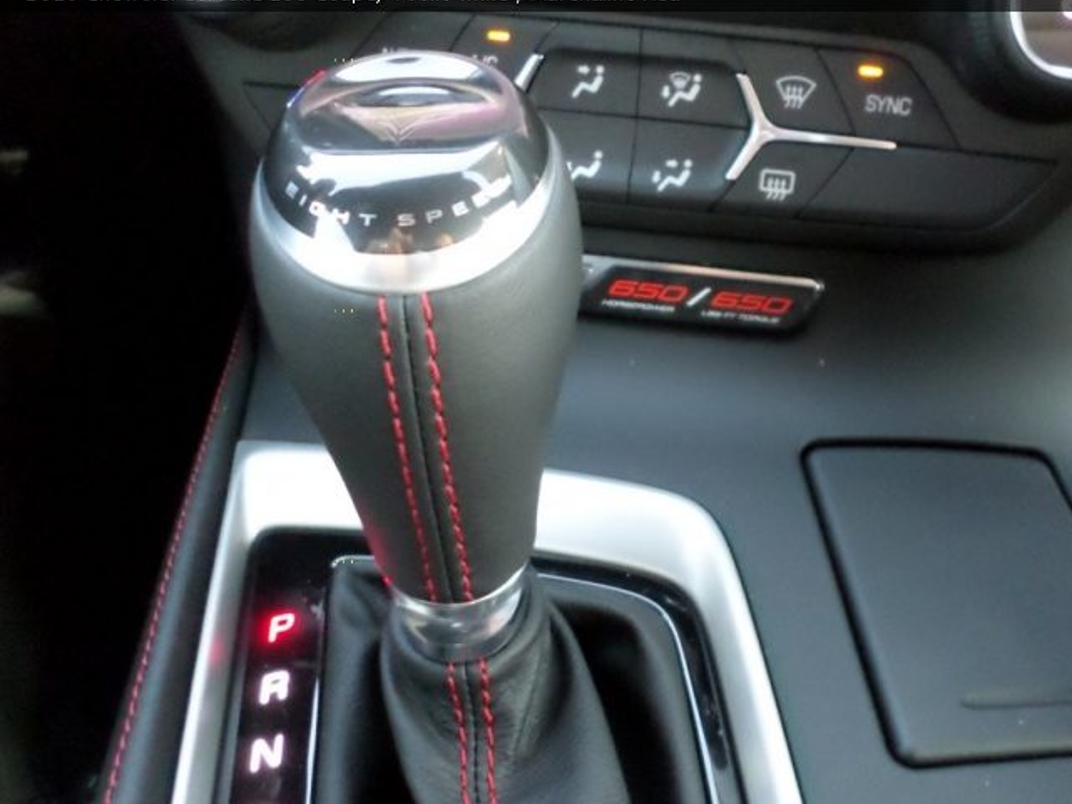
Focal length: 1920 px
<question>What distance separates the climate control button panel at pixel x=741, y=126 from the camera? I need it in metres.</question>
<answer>0.461</answer>
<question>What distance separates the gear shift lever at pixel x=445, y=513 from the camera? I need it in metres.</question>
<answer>0.338</answer>
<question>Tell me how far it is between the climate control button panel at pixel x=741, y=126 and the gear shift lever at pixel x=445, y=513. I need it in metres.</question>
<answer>0.163</answer>
